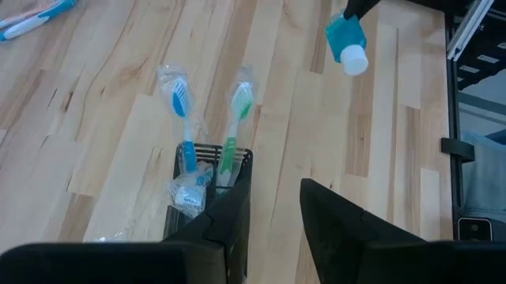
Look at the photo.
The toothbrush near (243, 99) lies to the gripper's left.
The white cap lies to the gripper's right.
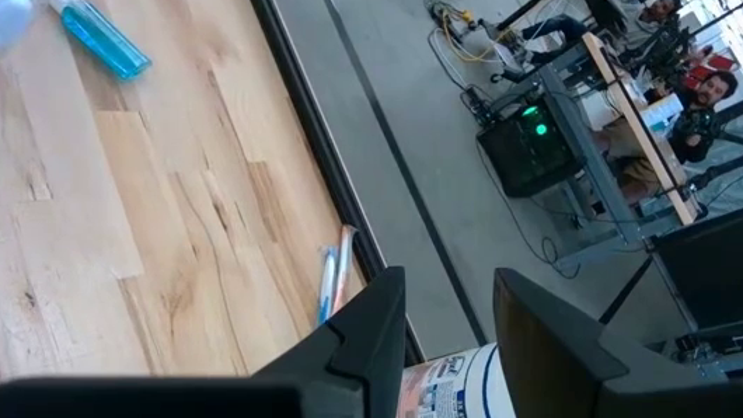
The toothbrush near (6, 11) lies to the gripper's left.
